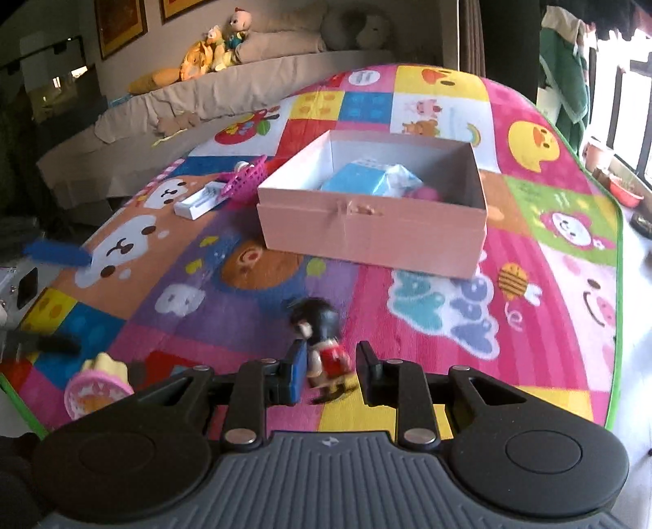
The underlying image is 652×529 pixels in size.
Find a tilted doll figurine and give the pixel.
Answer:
[322,346]

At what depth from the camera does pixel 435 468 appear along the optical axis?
4.7 cm

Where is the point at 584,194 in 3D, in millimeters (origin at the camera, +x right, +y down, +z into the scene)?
(452, -143, 383)

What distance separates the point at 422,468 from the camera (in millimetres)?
47

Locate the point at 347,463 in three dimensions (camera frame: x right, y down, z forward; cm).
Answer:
(0.3, 3.5, 4.9)

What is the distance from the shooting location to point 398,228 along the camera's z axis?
23.1 centimetres

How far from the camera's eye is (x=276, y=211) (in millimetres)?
260

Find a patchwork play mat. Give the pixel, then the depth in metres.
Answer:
(530, 309), 0.211 metres

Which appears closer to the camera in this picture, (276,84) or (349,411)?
(349,411)

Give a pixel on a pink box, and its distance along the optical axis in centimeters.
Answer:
(373, 240), 24.7 centimeters

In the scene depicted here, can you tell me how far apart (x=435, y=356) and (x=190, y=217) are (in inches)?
13.06

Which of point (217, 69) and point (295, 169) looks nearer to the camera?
point (295, 169)

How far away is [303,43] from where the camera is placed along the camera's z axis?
106.2 cm

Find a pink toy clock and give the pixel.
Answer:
[98,393]

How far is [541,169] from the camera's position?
1.398 ft

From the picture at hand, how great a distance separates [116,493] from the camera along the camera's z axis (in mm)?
32

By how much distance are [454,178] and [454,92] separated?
0.939 feet

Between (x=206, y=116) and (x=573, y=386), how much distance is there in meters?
1.76

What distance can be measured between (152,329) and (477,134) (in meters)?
0.57

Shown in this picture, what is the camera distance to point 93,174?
3.762ft

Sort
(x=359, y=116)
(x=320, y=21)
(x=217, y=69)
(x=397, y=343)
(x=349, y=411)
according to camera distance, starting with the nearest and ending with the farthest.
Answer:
(x=349, y=411), (x=397, y=343), (x=359, y=116), (x=320, y=21), (x=217, y=69)
